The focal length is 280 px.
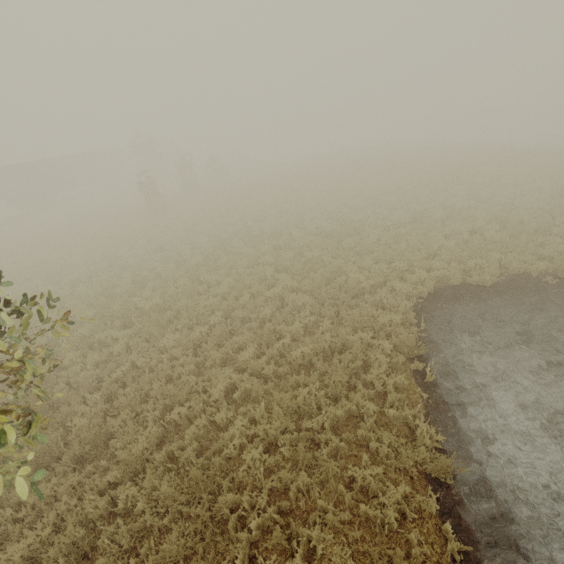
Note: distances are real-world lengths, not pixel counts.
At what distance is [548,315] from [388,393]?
5502 mm

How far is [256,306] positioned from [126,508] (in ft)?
20.9

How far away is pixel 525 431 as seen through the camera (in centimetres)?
553

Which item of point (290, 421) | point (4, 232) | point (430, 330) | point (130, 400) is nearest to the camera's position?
point (290, 421)

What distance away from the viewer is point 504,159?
23.0 metres

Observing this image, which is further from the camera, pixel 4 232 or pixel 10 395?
pixel 4 232

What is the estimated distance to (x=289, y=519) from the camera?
15.6 feet

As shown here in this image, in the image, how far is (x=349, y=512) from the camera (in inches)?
185

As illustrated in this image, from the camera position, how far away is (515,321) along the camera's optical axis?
794 cm

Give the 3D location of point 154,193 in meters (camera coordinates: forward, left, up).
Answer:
(24.24, 10.90, 7.58)

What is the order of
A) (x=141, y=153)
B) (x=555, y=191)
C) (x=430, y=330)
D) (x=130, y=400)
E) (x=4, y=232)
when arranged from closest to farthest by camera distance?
(x=130, y=400) < (x=430, y=330) < (x=555, y=191) < (x=4, y=232) < (x=141, y=153)

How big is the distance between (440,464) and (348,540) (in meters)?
1.91

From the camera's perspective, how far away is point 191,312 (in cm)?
976

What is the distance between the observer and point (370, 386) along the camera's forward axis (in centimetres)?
662

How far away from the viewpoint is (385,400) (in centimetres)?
638

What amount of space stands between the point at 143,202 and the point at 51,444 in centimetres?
2799

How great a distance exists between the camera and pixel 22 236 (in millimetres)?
23121

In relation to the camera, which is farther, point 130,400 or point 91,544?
point 130,400

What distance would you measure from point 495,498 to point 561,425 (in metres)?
2.24

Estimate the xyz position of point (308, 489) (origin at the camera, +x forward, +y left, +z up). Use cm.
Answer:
(508, -48, -371)

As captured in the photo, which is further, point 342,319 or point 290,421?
point 342,319

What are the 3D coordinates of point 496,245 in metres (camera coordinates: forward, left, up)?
(10.94, -8.25, 1.41)
